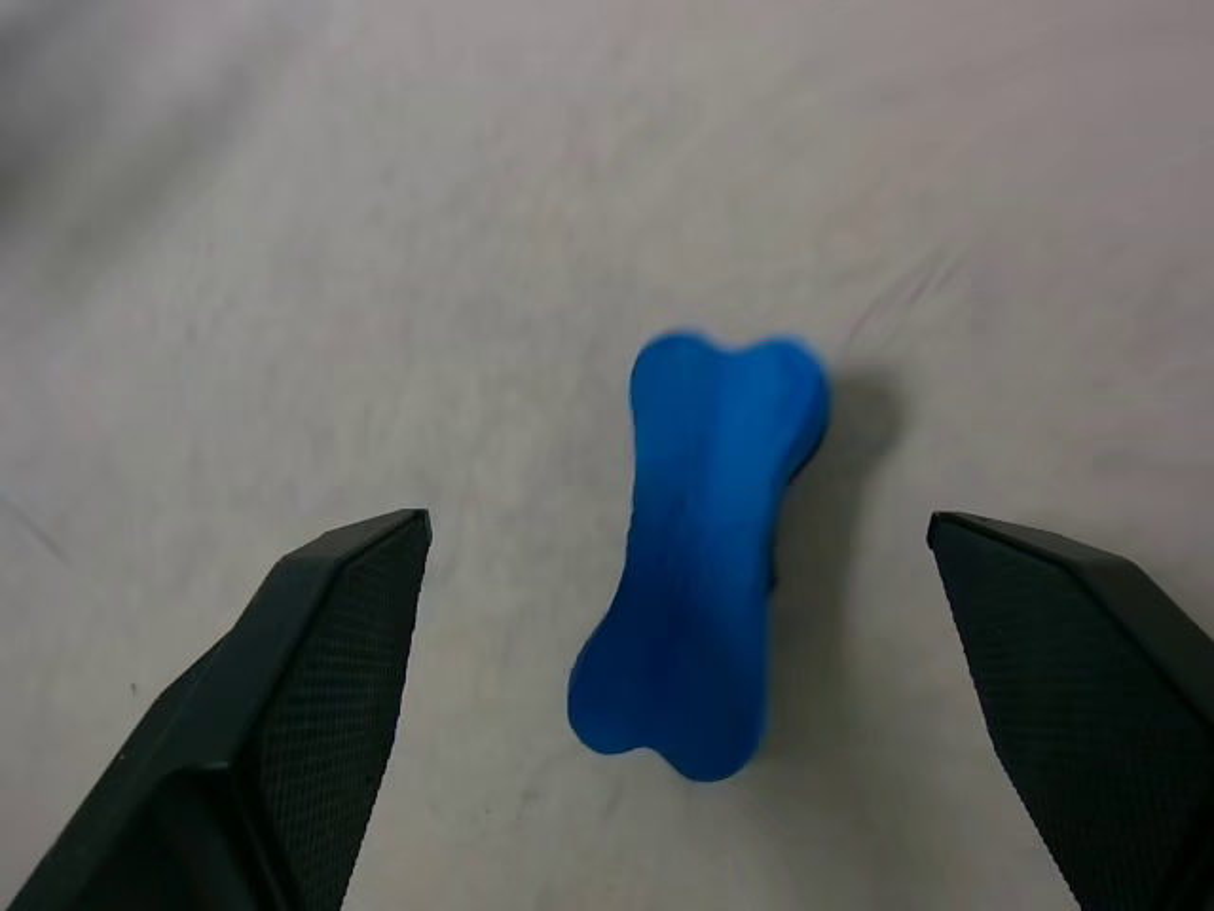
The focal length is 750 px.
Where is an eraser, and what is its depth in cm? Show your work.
Pixel: (704, 551)
Edges: (657, 752), (740, 348)
Size in the image = √((740 - 657)² + (752 - 348)²) = 412 px
Physical size ≈ 7.1 cm
Distance = focal length × physical size / size in the image = 750 × 7.1 / 412 = 12.9 cm
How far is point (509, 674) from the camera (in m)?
0.155
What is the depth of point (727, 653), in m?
0.121
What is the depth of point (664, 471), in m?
0.136
